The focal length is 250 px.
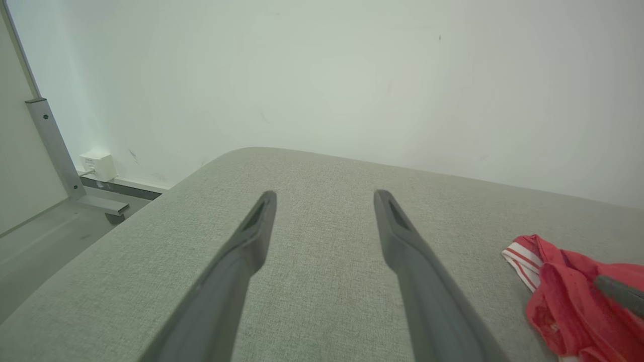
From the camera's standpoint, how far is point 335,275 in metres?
0.240

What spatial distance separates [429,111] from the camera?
0.579m

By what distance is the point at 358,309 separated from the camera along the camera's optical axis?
214 mm

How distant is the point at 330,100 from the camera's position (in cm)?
60.7

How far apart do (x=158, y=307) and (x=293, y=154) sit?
0.349m

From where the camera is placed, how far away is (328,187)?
0.375m

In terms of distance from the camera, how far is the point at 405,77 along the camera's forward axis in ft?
1.824

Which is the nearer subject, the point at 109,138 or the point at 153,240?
the point at 153,240

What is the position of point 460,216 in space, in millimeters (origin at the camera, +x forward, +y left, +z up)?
(329, -189, -35)

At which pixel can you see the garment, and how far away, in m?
(568, 286), 0.191 m

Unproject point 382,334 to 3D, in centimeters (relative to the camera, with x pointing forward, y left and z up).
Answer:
(19.8, -5.0, -11.8)

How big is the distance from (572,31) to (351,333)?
709 mm

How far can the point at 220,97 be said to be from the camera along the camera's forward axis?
65.0 cm

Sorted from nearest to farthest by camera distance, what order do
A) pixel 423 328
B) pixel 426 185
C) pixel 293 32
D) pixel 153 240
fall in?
1. pixel 423 328
2. pixel 153 240
3. pixel 426 185
4. pixel 293 32

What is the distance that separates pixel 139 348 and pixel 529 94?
769 mm

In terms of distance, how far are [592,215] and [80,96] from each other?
1.297 m

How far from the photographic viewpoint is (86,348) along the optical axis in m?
0.169
